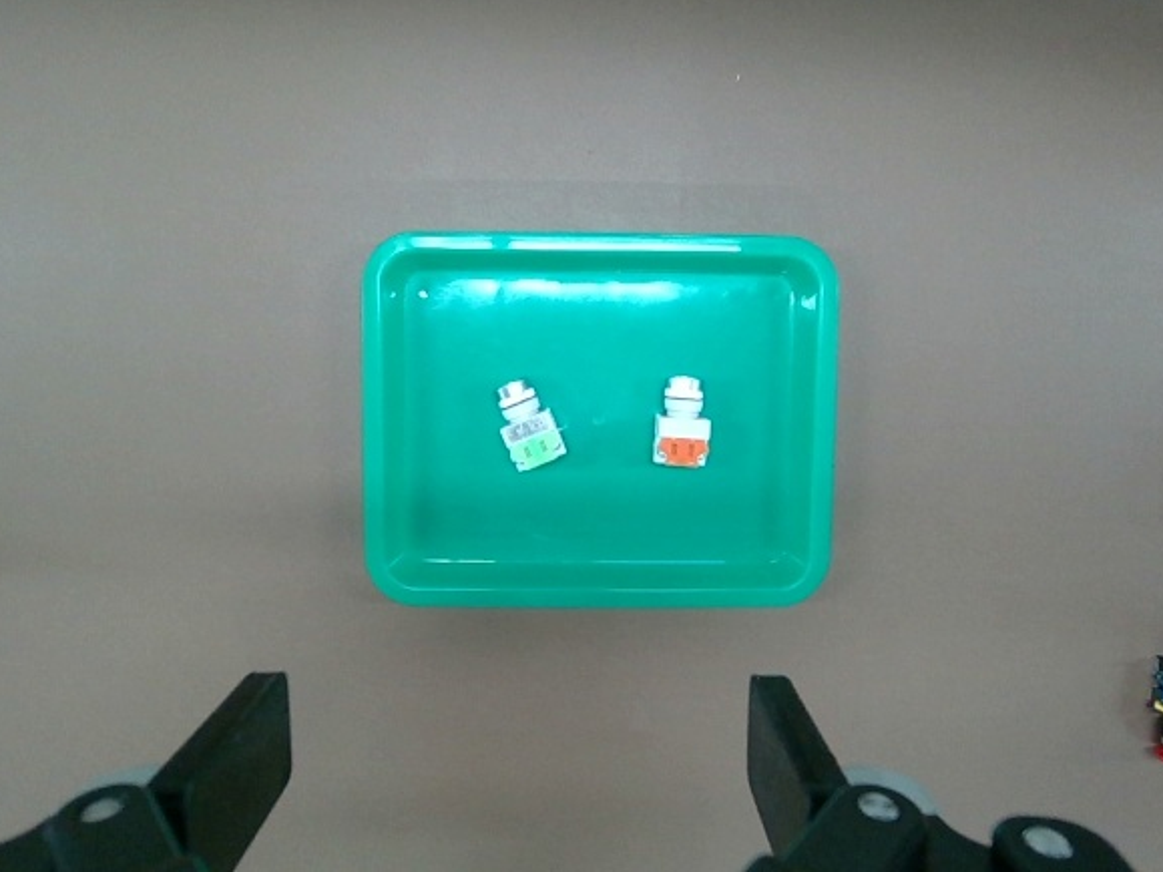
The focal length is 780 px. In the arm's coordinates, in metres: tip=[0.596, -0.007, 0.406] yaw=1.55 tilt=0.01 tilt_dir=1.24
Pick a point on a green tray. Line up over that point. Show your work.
Green tray: pixel (589, 318)
Where the gripper would land: (552, 438)
Gap right in the picture ≈ 0.028 m
Gap up in the picture ≈ 0.084 m
Picture right, in the arm's axes = (cos(yaw), sin(yaw)) = (cos(1.55), sin(1.55)) = (0.021, 1.000)
Picture up, in the arm's axes = (-sin(yaw), cos(yaw)) = (-1.000, 0.021)
Move = gap right × picture right + gap up × picture up = 0.028 × (0.021, 1.000) + 0.084 × (-1.000, 0.021) = (-0.083, 0.030) m
Target = tip + move = (0.596, -0.007) + (-0.083, 0.030) = (0.513, 0.023) m
Length of the move = √((-0.083)² + 0.030²) = 0.088 m
Lined up before the move (within 0.02 m)? 0.088 ≥ 0.02, so no
